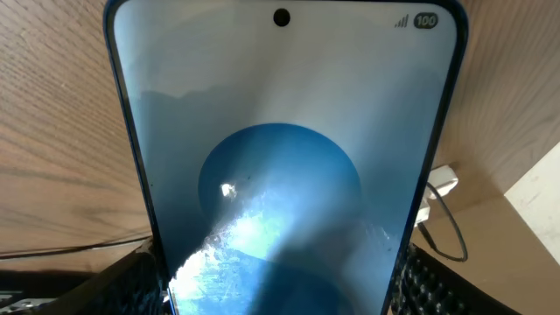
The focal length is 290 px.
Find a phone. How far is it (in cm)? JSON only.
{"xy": [284, 94], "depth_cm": 6.8}
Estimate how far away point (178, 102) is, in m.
0.069
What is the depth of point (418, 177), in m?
0.075
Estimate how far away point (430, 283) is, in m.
0.077
